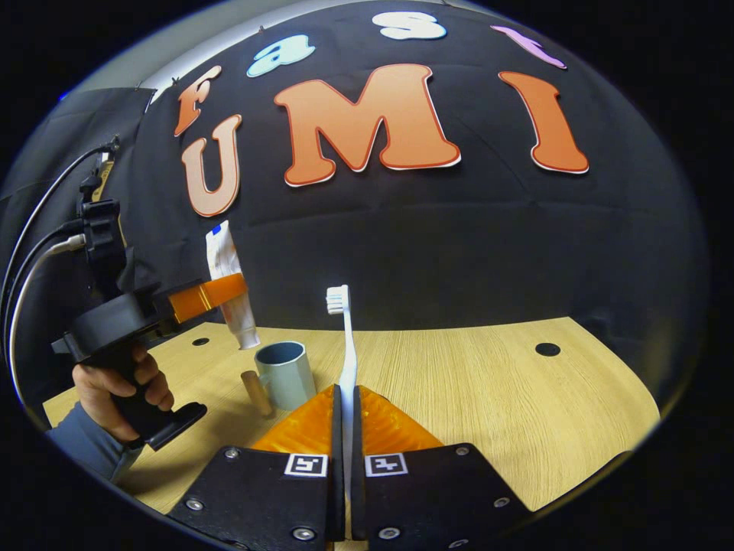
Find which of the cup at (286, 373) and the spot at (428, 166) lies farther from the camera. Reply in plain English.
The spot at (428, 166) is deeper.
Find which of the spot at (376, 122) and the spot at (324, 243) lies farther from the camera. Reply in plain English.
The spot at (324, 243) is deeper.
Find which of the spot at (526, 158) and the spot at (384, 310) lies farther from the camera. Reply in plain English.
The spot at (384, 310) is deeper.
Find which of the spot at (422, 375) and the spot at (349, 157) lies farther from the camera. Reply in plain English.
The spot at (349, 157) is deeper.
